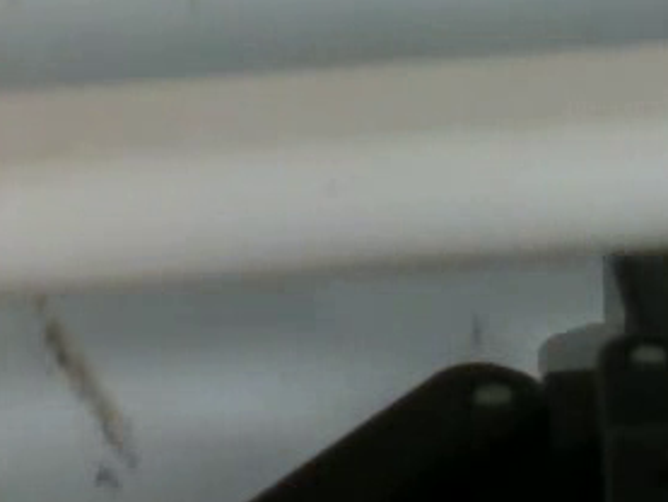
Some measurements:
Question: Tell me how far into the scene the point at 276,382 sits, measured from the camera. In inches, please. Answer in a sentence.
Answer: Measured from the camera, the point at 276,382 is 8.6 in away.

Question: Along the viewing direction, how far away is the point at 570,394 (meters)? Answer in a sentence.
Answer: The estimated depth of the point at 570,394 from the camera is 0.143 m.

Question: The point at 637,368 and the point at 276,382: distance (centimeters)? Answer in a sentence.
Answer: The point at 637,368 and the point at 276,382 are 8.7 cm apart.

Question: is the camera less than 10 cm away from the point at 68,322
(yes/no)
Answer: No

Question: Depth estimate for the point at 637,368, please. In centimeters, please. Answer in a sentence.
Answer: Looking through the camera, the point at 637,368 is about 14.0 cm away.

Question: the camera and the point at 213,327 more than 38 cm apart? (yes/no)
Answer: No

